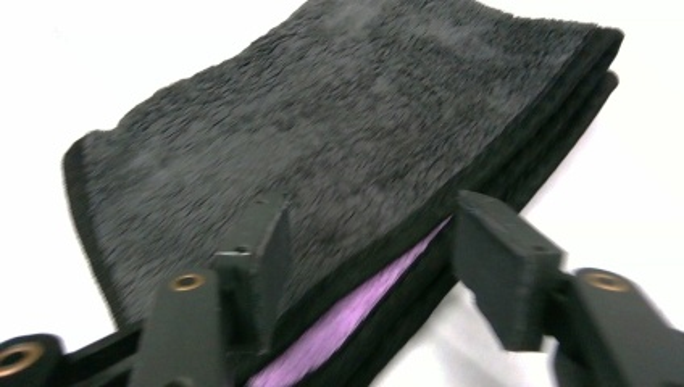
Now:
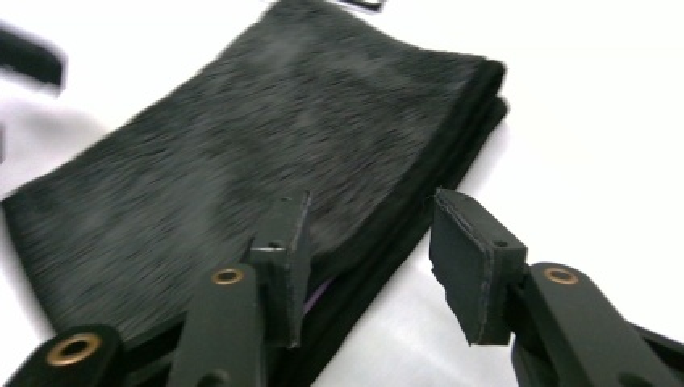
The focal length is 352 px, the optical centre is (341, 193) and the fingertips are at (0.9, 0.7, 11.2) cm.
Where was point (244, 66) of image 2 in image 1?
[317, 33]
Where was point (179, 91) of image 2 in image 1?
[248, 52]
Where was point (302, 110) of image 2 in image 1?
[380, 75]
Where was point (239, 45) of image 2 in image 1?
[313, 7]
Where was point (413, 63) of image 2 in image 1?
[506, 33]
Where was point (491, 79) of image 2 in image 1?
[603, 50]
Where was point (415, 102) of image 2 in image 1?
[507, 74]
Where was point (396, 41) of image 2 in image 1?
[486, 7]
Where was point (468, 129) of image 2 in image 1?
[573, 103]
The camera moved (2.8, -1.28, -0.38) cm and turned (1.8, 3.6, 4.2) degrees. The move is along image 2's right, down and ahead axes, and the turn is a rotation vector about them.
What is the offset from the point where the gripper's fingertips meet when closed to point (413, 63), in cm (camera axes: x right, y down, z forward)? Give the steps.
Match in image 1: (506, 33)
Lens distortion: small
Corrected for the turn = (506, 33) rotated by (-1.8, -3.6, -4.2) degrees = (467, 40)
Parallax in x = 467 - 413 = 54 px
Pixels from centre = 467 - 341 = 126 px
Depth = (focal length * move right - pixels from centre * move ahead) / parallax = (352 * 2.8 - 126 * (-0.38)) / 54 = (985.6 - (-47.88)) / 54 = 1033.48 / 54 = 19.1 cm
Right of the camera = (x - centre x) * depth / focal length = (413 - 341) * 19.1 / 352 = 3.9 cm
Down from the camera = (y - centre y) * depth / focal length = (63 - 193) * 19.1 / 352 = -7.1 cm
From the fingertips = (right, down, depth) - fingertips = (3.9, -7.1, 19.1) - (0.9, 0.7, 11.2) = (3.0, -7.8, 7.9) cm
Between the fingers? no
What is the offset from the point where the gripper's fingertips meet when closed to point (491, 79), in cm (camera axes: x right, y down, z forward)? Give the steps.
Match in image 1: (603, 50)
Lens distortion: small
Corrected for the turn = (603, 50) rotated by (-1.8, -3.6, -4.2) degrees = (557, 51)
Parallax in x = 557 - 491 = 66 px
Pixels from centre = 557 - 341 = 216 px
Depth = (focal length * move right - pixels from centre * move ahead) / parallax = (352 * 2.8 - 216 * (-0.38)) / 66 = (985.6 - (-82.08)) / 66 = 1067.68 / 66 = 16.2 cm
Right of the camera = (x - centre x) * depth / focal length = (491 - 341) * 16.2 / 352 = 6.9 cm
Down from the camera = (y - centre y) * depth / focal length = (79 - 193) * 16.2 / 352 = -5.2 cm
From the fingertips = (right, down, depth) - fingertips = (6.9, -5.2, 16.2) - (0.9, 0.7, 11.2) = (6.0, -5.9, 5.0) cm
Between the fingers? no
